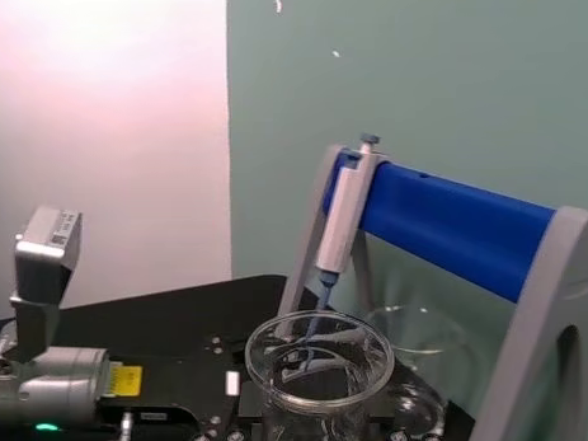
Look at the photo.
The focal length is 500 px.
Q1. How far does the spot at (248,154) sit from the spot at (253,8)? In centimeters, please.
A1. I get 26.7 cm.

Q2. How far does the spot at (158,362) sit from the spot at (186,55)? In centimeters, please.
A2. I get 76.3 cm.

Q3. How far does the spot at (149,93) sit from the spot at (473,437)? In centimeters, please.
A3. I get 85.6 cm.

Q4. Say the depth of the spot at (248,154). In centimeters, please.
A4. 100.4 cm from the camera.

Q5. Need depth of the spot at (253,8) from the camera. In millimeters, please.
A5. Looks like 901 mm.

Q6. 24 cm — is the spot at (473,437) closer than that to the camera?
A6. no

